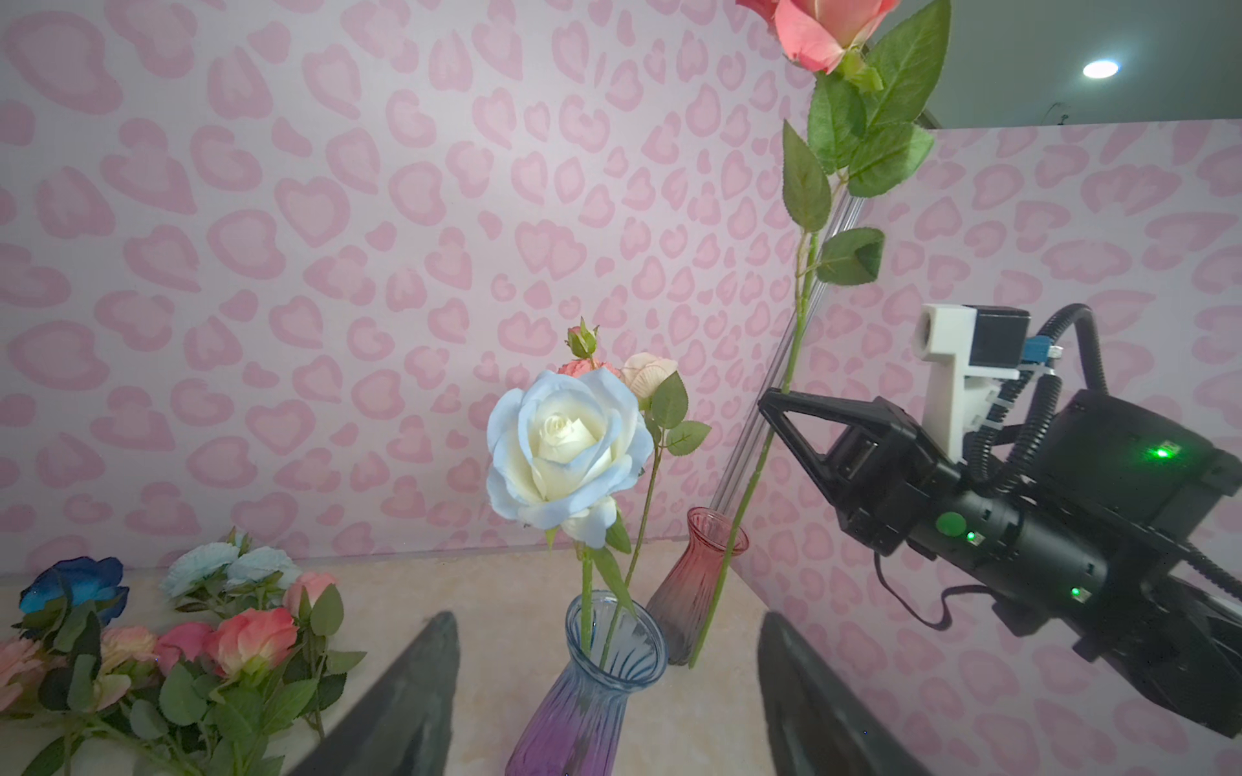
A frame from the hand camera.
If I nudge the pink rose at (252,642) away from the white-blue rose at (571,445), which way does it travel in the photo, left or right?
[a] left
[b] right
Answer: a
If someone said the white-blue rose at (571,445) is farther from the camera than the purple-blue vase at (566,745), would they be right or wrong?
[a] wrong
[b] right
Answer: a
If a box is put right beside the pink rose at (252,642) on its right-hand side in the picture, is it horizontally closer to the white-blue rose at (571,445) than the pink rose at (252,642) is?
[a] no
[b] yes
Answer: b
Rotate this image 180 degrees: would the white-blue rose at (571,445) then appear lower than the pink rose at (252,642)?
[a] yes
[b] no
Answer: a
